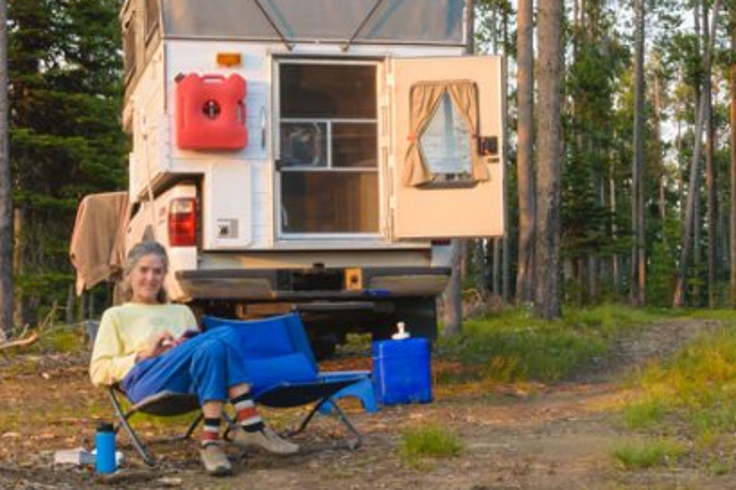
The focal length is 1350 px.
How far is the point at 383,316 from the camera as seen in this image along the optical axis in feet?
32.3

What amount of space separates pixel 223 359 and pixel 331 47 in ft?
10.2

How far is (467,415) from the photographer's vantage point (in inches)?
339

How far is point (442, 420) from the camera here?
27.4ft

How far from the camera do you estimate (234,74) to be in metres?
8.93

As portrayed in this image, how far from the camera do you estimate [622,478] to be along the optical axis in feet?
20.3

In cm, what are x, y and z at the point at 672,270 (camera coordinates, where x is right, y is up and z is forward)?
(810, -67, 3571)

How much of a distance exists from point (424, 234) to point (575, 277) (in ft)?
102

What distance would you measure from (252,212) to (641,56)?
24563 millimetres

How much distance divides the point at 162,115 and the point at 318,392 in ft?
9.09

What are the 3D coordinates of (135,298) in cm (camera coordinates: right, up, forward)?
(-125, -28, 733)

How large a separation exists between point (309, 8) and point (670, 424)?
148 inches

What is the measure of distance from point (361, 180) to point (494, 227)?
50.3 inches

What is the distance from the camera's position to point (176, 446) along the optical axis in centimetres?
735

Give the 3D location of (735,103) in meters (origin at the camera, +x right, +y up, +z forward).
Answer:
(9.66, 3.72, 34.94)

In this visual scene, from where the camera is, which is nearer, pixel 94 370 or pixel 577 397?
pixel 94 370

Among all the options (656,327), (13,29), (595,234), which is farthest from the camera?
(595,234)

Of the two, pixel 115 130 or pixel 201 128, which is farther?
pixel 115 130

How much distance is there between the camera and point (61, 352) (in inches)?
527

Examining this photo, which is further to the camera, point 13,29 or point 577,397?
point 13,29

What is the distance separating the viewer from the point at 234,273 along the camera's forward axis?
899cm

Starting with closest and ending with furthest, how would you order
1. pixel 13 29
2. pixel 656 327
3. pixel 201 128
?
pixel 201 128 → pixel 656 327 → pixel 13 29

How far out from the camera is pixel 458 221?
9.01 m
